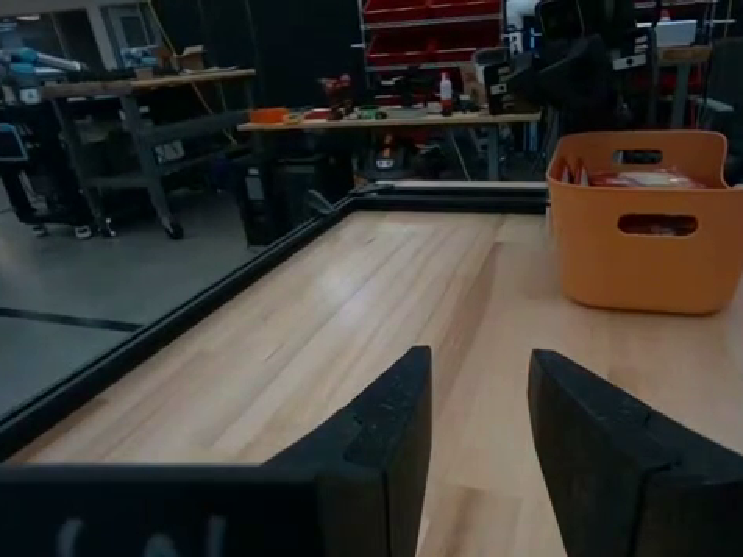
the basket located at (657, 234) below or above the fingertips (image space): above
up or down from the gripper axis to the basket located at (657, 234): down
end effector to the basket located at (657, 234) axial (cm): 31.2
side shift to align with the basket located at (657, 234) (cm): right 16.8
